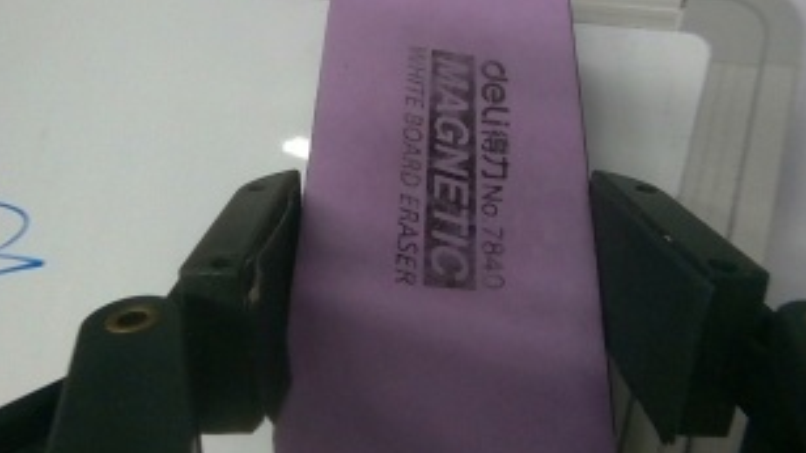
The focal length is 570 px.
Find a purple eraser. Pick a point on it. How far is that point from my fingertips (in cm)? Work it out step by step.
Where the fingertips would meet: at (431, 218), depth ≈ 11.2 cm
Purple eraser: at (446, 404), depth ≈ 7.2 cm
Ahead = object depth - fingertip depth = 7.2 - 11.2 = -4.0 cm
Right of the fingertips ≈ -0.1 cm
Down from the fingertips ≈ 2.1 cm
Straight-line distance = √(ahead² + right² + down²) = √((-4.0)² + (-0.1)² + 2.1²) = 4.5 cm
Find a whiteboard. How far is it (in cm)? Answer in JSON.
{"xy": [66, 108], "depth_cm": 19.6}
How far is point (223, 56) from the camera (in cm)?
18.2
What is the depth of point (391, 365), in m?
0.07
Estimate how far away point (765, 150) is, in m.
0.12
